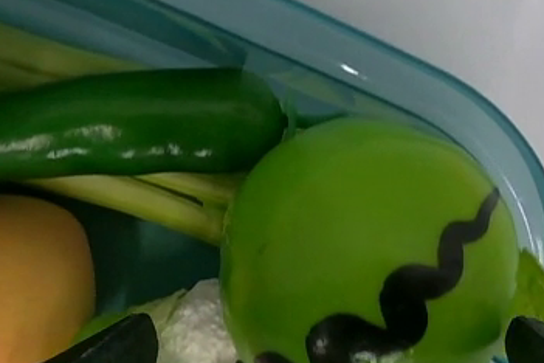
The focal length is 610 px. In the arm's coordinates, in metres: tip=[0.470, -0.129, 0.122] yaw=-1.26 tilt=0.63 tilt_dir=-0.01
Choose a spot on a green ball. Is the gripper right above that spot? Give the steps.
Green ball: pixel (366, 304)
Spot straight below the gripper: (335, 330)
Offset right in the image ~ 0.004 m
Offset up in the image ~ 0.012 m
Image right, in the arm's axes = (cos(yaw), sin(yaw)) = (cos(-1.26), sin(-1.26)) = (0.306, -0.952)
Image up, in the arm's axes = (-sin(yaw), cos(yaw)) = (0.952, 0.306)
Move = offset right * image right + offset up * image up = 0.004 * (0.306, -0.952) + 0.012 * (0.952, 0.306) = (0.013, 0.000) m
New position = tip + move = (0.470, -0.129) + (0.013, 0.000) = (0.483, -0.129) m
Length of the move = sqrt(0.013**2 + 0.000**2) = 0.013 m
Lined up (within 0.02 m)? 0.013 < 0.02, so yes
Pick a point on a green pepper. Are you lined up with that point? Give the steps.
Green pepper: pixel (205, 121)
Spot straight below the gripper: (335, 330)
Offset right in the image ~ -0.028 m
Offset up in the image ~ 0.048 m
Image right, in the arm's axes = (cos(yaw), sin(yaw)) = (cos(-1.26), sin(-1.26)) = (0.306, -0.952)
Image up, in the arm's axes = (-sin(yaw), cos(yaw)) = (0.952, 0.306)
Move = offset right * image right + offset up * image up = -0.028 * (0.306, -0.952) + 0.048 * (0.952, 0.306) = (0.037, 0.041) m
New position = tip + move = (0.470, -0.129) + (0.037, 0.041) = (0.507, -0.088) m
Length of the move = sqrt(0.037**2 + 0.041**2) = 0.055 m
Lined up (within 0.02 m)? 0.055 >= 0.02, so no
